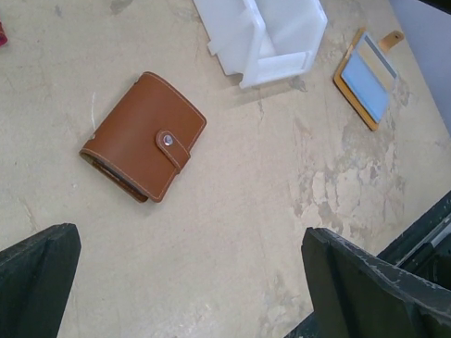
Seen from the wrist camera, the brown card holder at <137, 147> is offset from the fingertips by 5.4 centimeters left.
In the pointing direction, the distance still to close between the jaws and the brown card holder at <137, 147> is 16.0 centimeters.
